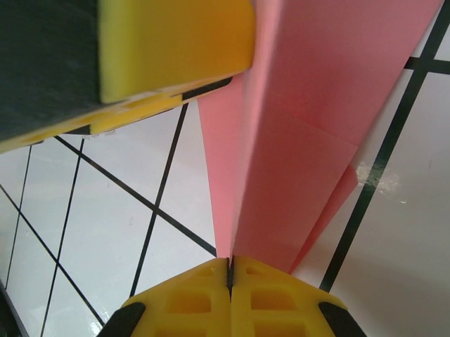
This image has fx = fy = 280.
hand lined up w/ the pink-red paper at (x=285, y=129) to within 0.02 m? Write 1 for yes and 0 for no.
0
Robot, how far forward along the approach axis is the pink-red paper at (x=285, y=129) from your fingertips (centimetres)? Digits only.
2.8
